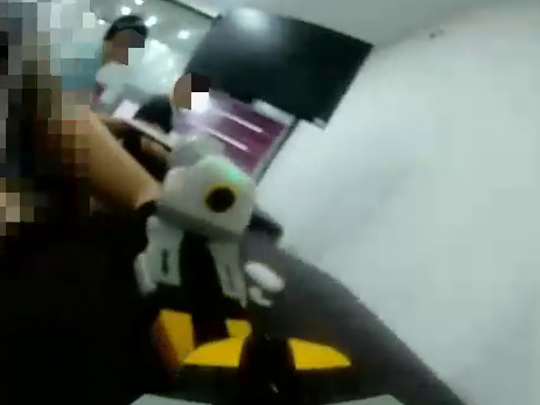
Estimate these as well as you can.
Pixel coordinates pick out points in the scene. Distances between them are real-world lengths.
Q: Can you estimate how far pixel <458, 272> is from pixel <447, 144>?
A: 490 mm
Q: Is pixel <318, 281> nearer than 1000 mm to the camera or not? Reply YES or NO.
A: YES
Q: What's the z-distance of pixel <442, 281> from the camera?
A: 516 mm
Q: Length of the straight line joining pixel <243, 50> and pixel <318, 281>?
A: 860 mm
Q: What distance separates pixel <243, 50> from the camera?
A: 825 mm
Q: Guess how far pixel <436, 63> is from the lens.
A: 952 mm
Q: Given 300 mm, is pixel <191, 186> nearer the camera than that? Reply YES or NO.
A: YES
